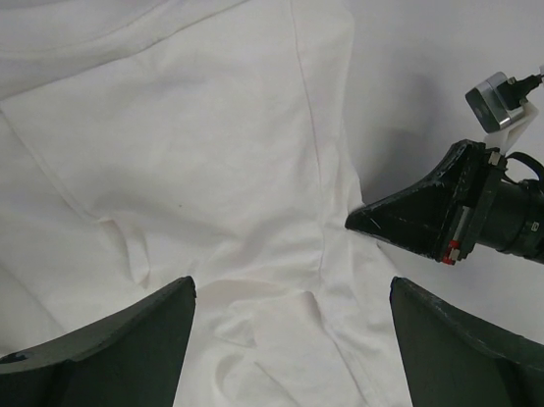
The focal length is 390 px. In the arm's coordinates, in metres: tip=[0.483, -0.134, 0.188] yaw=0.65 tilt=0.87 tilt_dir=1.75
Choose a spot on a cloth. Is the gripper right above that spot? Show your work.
Cloth: at (172, 147)
Going straight down, the gripper lands at: (192, 238)
Gap right in the image ≈ -0.011 m
Gap up in the image ≈ 0.068 m
Image right, in the arm's axes = (cos(yaw), sin(yaw)) = (cos(0.65), sin(0.65)) = (0.796, 0.605)
Image up, in the arm's axes = (-sin(yaw), cos(yaw)) = (-0.605, 0.796)
Move = gap right · image right + gap up · image up = -0.011 · (0.796, 0.605) + 0.068 · (-0.605, 0.796) = (-0.050, 0.047) m
Target = tip + move = (0.483, -0.134) + (-0.050, 0.047) = (0.433, -0.087) m
Length of the move = √((-0.050)² + 0.047²) = 0.069 m
Lined up (within 0.02 m)? 0.069 ≥ 0.02, so no
